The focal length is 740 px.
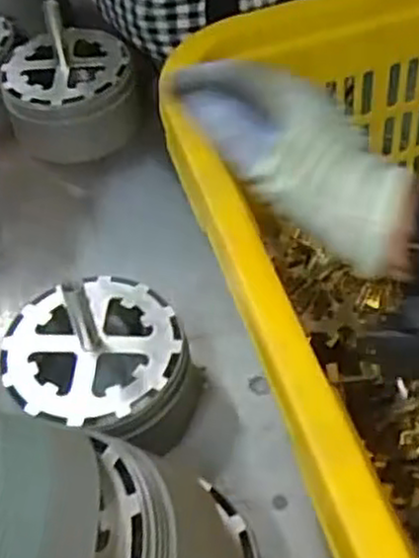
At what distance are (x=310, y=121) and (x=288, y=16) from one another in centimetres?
30.2

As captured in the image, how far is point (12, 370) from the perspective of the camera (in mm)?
515

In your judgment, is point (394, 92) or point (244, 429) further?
point (394, 92)

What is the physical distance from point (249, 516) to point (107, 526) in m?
0.174

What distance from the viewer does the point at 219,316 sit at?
639 millimetres

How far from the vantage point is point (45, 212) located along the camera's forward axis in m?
0.722

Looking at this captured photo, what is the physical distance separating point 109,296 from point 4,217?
227 mm

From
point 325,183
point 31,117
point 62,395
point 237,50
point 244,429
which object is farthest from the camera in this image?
point 31,117

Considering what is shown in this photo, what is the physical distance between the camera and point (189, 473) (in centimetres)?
53.2

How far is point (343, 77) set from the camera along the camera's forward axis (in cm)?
69.9

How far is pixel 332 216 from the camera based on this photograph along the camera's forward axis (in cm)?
37.1

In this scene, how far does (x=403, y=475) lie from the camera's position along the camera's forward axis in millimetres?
741

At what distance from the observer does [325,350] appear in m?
0.764

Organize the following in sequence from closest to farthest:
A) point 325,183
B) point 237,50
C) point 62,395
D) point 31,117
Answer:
point 325,183
point 62,395
point 237,50
point 31,117

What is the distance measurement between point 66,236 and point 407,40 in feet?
1.193

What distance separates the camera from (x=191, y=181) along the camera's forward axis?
538 millimetres

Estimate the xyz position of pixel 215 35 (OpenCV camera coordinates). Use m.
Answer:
(0.005, -0.212, 0.647)

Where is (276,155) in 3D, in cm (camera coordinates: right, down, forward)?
(3.3, -6.1, 36.6)

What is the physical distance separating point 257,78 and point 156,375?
0.213 meters

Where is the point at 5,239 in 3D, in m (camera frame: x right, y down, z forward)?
(-0.194, -0.037, 0.704)

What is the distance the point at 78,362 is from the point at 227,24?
1.061 ft

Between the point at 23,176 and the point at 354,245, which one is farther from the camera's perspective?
the point at 23,176

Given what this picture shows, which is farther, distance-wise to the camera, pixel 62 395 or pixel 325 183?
pixel 62 395
